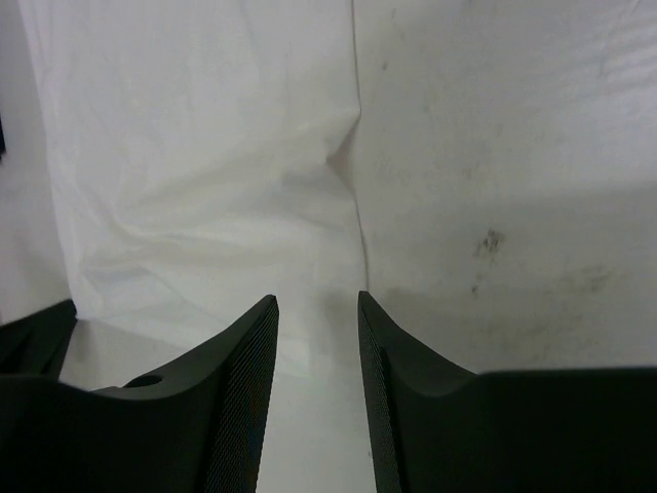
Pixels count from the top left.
* **the spot at pixel column 364, row 142 depth (from camera) (centimetres):** 16.1
* **distance camera to the spot at pixel column 258, row 314 (centimetres):** 12.0
* **camera depth of the spot at pixel column 317, row 16 (centimetres):** 16.4
* **nearer to lens (the spot at pixel column 227, row 460 / the spot at pixel column 30, row 118):** spot at pixel column 227, row 460
* **the spot at pixel column 324, row 173 distance to camera (centimetres):** 17.6
